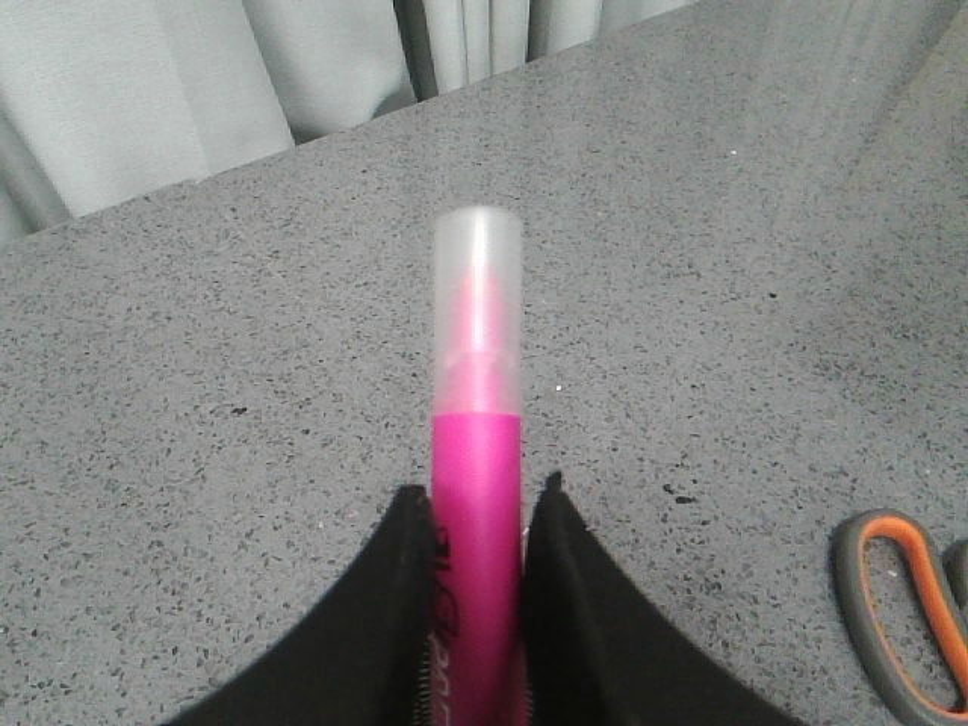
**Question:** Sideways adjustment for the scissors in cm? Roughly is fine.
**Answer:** 15 centimetres right

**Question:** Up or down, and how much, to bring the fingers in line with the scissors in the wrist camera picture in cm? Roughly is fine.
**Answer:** 9 centimetres down

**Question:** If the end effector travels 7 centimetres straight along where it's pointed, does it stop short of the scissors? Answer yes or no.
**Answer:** Yes

